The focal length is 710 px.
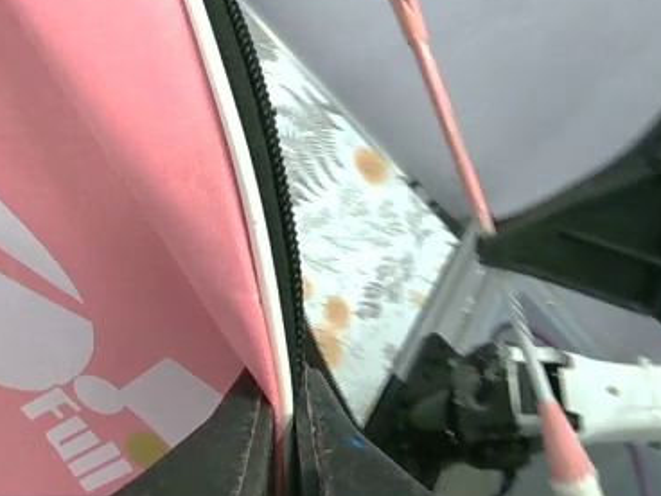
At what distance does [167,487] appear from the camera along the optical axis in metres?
0.081

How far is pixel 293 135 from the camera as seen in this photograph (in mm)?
663

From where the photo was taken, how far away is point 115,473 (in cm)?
15.5

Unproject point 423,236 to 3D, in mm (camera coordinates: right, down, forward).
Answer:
(92, -11, 716)

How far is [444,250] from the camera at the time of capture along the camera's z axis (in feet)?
2.396

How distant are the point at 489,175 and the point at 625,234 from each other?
1.487ft

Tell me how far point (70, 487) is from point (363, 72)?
0.635m

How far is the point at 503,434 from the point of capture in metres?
0.484

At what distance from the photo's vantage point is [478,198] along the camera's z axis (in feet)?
1.070

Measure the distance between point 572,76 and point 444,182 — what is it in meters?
0.175

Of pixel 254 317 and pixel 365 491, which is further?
pixel 254 317

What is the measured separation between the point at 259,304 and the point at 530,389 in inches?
16.33

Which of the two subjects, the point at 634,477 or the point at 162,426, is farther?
the point at 634,477

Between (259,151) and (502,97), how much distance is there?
24.45 inches

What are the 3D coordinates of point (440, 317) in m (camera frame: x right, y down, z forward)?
(0.106, 0.067, 0.685)

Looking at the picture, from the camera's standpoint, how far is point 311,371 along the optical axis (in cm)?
13.2

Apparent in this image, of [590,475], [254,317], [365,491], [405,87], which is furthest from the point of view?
[405,87]

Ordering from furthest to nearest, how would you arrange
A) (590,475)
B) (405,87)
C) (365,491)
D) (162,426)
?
(405,87) > (590,475) > (162,426) > (365,491)

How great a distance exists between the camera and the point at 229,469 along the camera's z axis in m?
0.088

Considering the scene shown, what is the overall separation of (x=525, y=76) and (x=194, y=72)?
0.611 metres

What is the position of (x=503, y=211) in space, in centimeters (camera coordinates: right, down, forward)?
(18.7, -3.9, 77.9)

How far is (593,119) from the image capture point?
677 mm

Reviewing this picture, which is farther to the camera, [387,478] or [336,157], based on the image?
[336,157]
